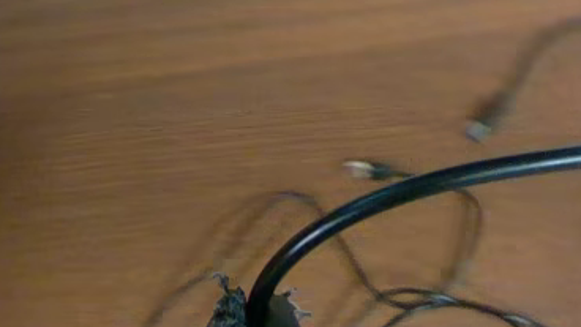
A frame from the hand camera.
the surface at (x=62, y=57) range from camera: 19 in
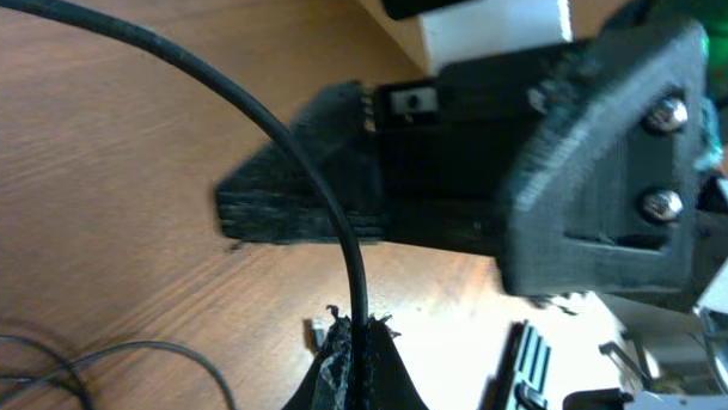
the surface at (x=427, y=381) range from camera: 17 in
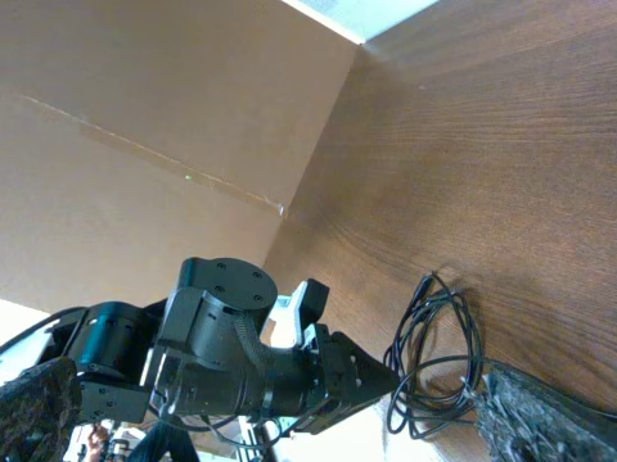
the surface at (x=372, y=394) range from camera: 14 in
